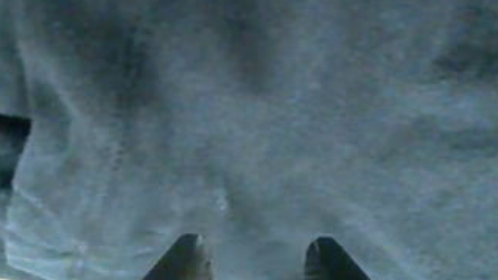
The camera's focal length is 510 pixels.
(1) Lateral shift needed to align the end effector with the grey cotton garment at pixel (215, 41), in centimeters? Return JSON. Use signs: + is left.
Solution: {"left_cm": 1.1}
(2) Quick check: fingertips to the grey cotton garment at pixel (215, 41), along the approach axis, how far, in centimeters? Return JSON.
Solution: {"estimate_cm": 6.3}
